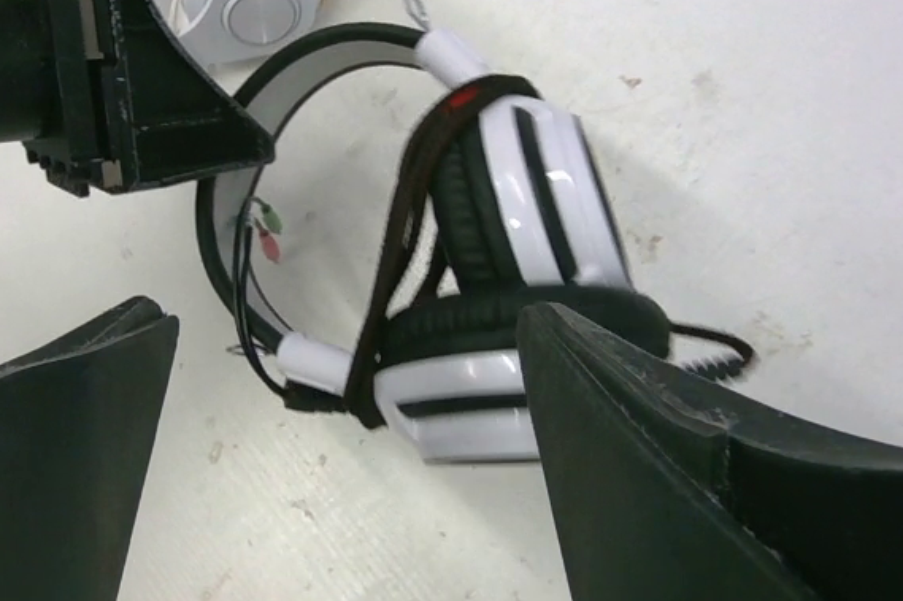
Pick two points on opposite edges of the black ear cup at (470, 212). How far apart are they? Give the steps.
Real size ≈ 2.1 cm
Opposite edges: (436, 222), (497, 205)
Apparent size = √((497 − 436)² + (222 − 205)²) = 63 px
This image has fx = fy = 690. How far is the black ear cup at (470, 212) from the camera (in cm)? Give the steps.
Distance = focal length × real size ÷ apparent size = 690 × 2.1 ÷ 63 = 23.0 cm
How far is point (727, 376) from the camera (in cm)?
32.2
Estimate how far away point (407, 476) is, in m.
0.351
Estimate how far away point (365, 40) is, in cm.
29.3
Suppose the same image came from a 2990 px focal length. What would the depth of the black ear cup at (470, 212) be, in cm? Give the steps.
Distance = focal length × real size ÷ apparent size = 2990 × 2.1 ÷ 63 = 99.7 cm
